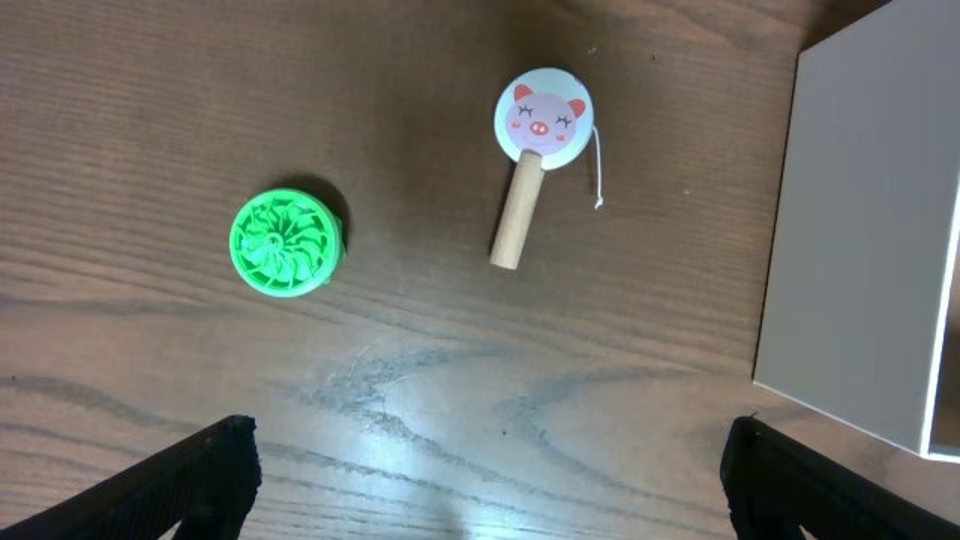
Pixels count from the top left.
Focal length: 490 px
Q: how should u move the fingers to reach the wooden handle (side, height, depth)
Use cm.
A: Right by 2.3 centimeters, up by 0.9 centimeters, forward by 16.8 centimeters
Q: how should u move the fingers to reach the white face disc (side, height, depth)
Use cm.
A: Right by 3.1 centimeters, up by 4.0 centimeters, forward by 18.2 centimeters
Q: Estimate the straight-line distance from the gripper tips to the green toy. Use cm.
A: ~16.9 centimeters
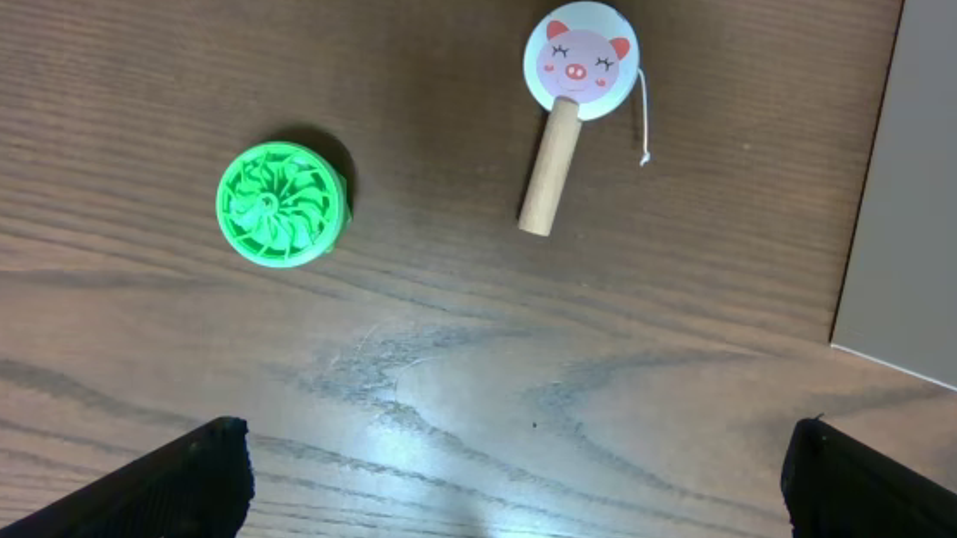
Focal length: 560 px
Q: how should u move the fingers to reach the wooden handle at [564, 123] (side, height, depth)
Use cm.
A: Right by 2.4 centimeters, up by 1.6 centimeters, forward by 16.8 centimeters
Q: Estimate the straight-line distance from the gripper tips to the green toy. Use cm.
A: ~16.8 centimeters
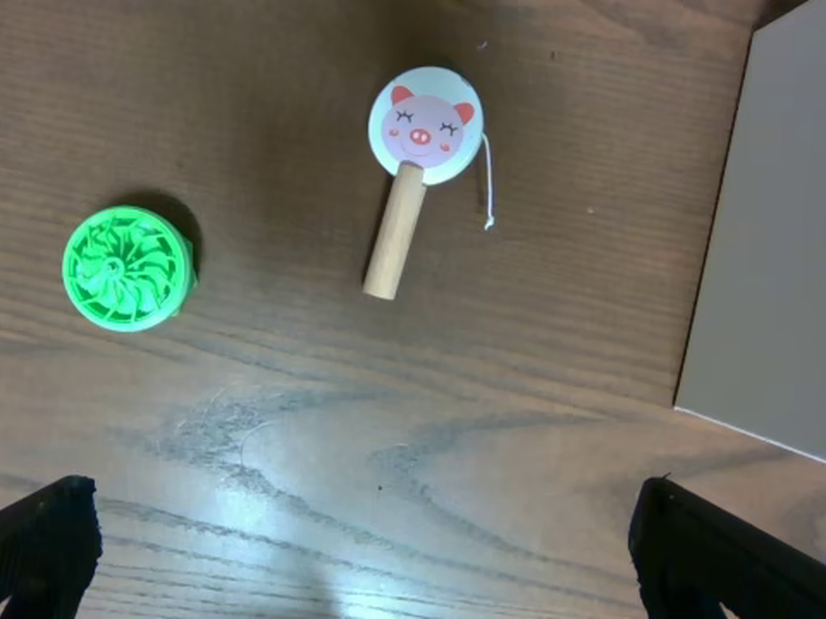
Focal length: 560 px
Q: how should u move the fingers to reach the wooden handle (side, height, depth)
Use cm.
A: Right by 2.2 centimeters, up by 1.3 centimeters, forward by 16.7 centimeters
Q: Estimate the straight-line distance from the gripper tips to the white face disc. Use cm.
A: ~19.0 centimeters
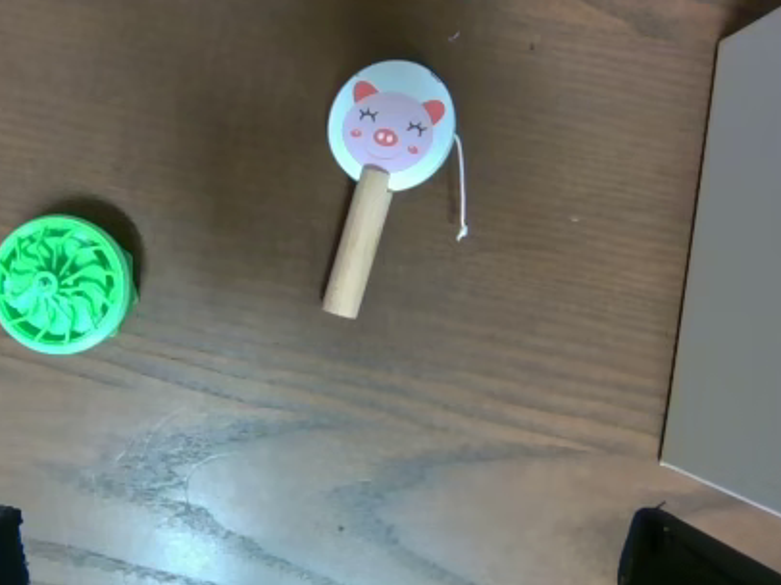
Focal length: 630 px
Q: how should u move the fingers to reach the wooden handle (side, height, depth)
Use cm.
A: Right by 2.3 centimeters, up by 0.9 centimeters, forward by 16.8 centimeters
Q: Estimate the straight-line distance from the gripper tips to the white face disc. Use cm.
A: ~18.9 centimeters
